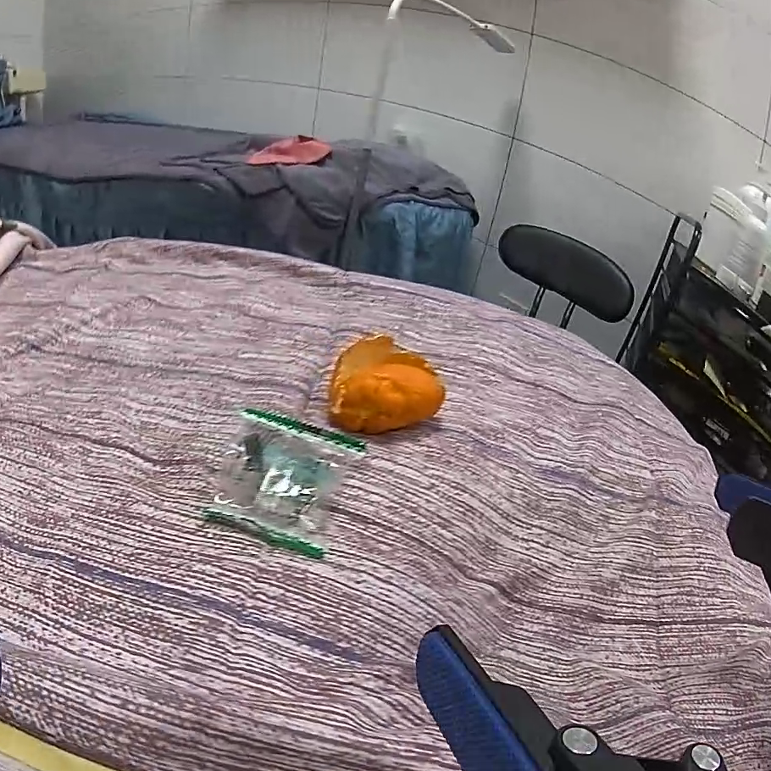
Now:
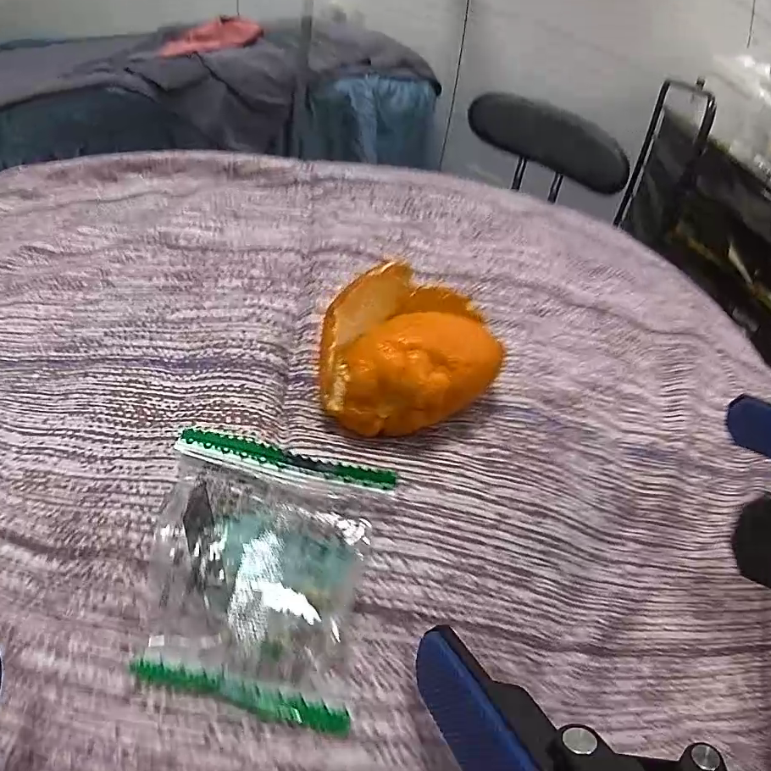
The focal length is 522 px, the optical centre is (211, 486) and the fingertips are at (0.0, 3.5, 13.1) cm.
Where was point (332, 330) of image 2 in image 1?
[339, 369]
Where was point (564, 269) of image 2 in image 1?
[515, 357]
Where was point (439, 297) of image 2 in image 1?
[409, 357]
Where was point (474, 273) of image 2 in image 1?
[445, 354]
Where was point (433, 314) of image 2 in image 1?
[403, 366]
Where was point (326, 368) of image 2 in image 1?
[333, 389]
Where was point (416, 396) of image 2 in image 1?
[382, 405]
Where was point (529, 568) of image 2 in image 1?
[450, 519]
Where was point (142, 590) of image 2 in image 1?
[213, 479]
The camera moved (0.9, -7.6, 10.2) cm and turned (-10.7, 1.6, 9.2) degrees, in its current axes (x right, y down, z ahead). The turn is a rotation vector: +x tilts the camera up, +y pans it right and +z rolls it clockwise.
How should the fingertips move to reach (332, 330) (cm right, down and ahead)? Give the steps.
Same point in image 1: (339, 369)
Lens distortion: small
With the camera's turn undone = (339, 369) rotated by (10.7, -1.6, -9.2) degrees = (302, 243)
Shift in y = 243 − 330 = -87 px
Pixels from centre = 243 − 486 = -243 px
Depth = (focal length × move down − pixels from centre × move ahead) ÷ shift = (522 × (-7.6) − (-243) × 10.2) ÷ (-87) = (-3967.2 − (-2478.6)) ÷ (-87) = -1488.6 ÷ (-87) = 17.1 cm
Right of the camera ≈ 4.2 cm
Down from the camera ≈ -5.4 cm
Offset = (right, down, depth) − fingertips = (4.2, -5.4, 17.1) − (0.0, 3.5, 13.1) = (4.2, -8.9, 4.0) cm
Would closing now pinch that exact spot? no
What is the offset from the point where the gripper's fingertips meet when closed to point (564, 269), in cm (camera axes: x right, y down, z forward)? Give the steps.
Same point in image 1: (515, 357)
Lens distortion: too large to triangulate
Depth by eye ≈ 21.1 cm
Right of the camera ≈ 18.7 cm
Down from the camera ≈ -11.5 cm
Offset = (right, down, depth) − fingertips = (18.7, -11.5, 21.1) − (0.0, 3.5, 13.1) = (18.7, -15.0, 8.0) cm
Would closing now pinch that exact spot? no
